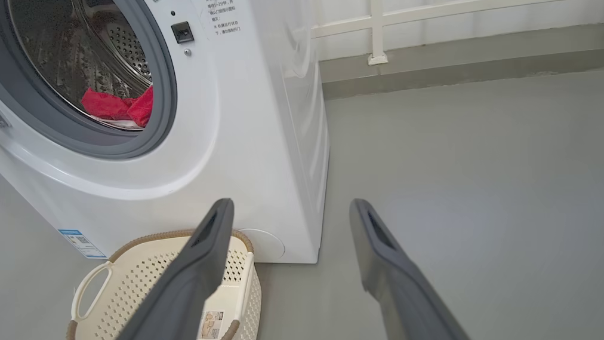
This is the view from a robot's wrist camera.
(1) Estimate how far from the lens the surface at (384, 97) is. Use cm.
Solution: Its depth is about 109.7 centimetres.
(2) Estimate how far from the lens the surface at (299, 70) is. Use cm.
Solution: Its depth is about 50.4 centimetres.
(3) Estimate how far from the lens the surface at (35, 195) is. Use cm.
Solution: Its depth is about 55.4 centimetres.
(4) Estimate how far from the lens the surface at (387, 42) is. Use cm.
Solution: Its depth is about 123.8 centimetres.
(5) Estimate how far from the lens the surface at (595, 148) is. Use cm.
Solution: Its depth is about 71.1 centimetres.
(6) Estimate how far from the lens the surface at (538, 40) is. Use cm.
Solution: Its depth is about 107.2 centimetres.
